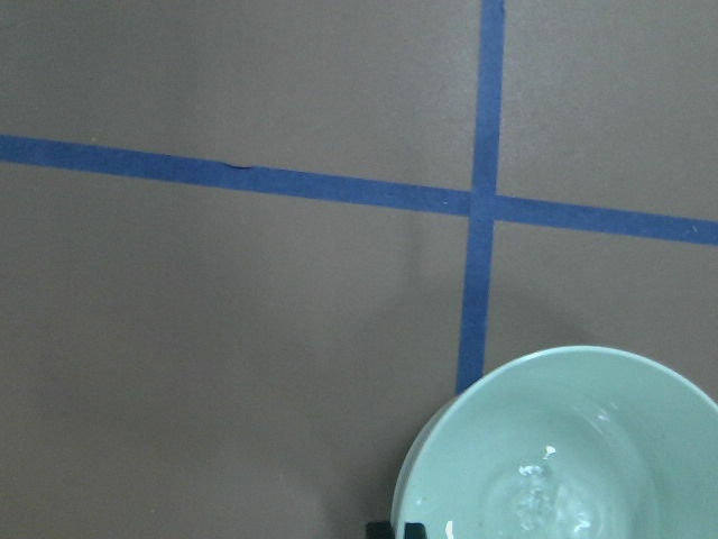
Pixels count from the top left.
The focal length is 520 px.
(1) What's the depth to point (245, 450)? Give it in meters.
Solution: 0.185
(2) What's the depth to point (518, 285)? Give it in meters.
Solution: 0.200
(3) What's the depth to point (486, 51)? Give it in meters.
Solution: 0.210
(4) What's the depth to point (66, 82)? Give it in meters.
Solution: 0.195
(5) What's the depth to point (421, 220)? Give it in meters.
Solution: 0.200
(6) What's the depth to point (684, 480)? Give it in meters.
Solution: 0.180
